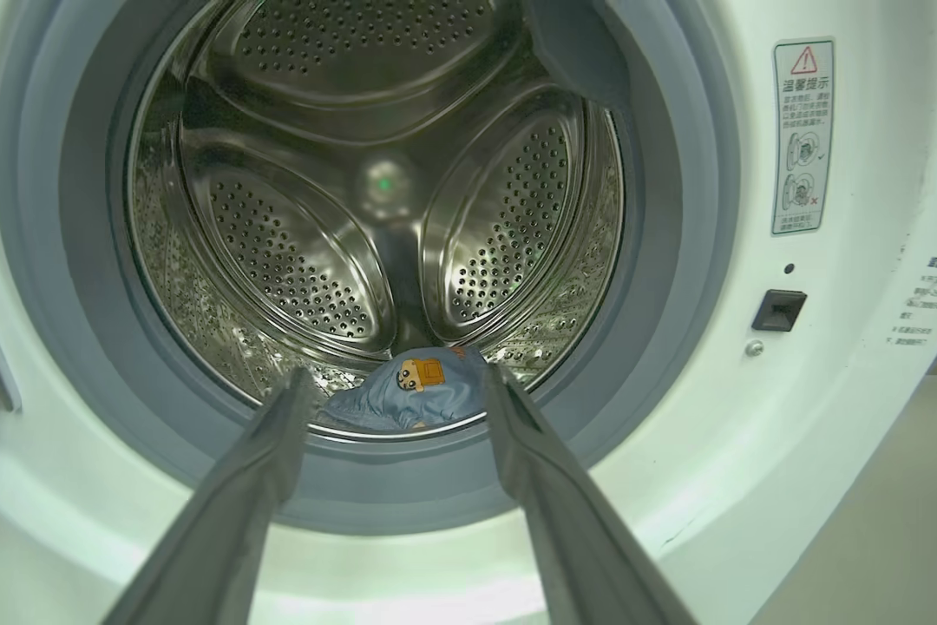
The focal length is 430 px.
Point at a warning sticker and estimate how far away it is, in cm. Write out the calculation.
Position in the image: (802, 134)
Edge pixels: (802, 231), (804, 41)
Span in pixels = √((804 − 802)² + (231 − 41)²) = 190 px
Physical span ≈ 8.1 cm
Depth = focal length × physical span / span in pixels = 430 × 8.1 / 190 = 18.3 cm
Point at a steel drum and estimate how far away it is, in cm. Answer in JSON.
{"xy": [376, 174], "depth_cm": 48.9}
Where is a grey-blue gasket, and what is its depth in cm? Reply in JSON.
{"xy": [671, 260], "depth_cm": 20.0}
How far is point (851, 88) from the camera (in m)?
0.165
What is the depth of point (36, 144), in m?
0.160
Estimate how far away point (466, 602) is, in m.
0.279
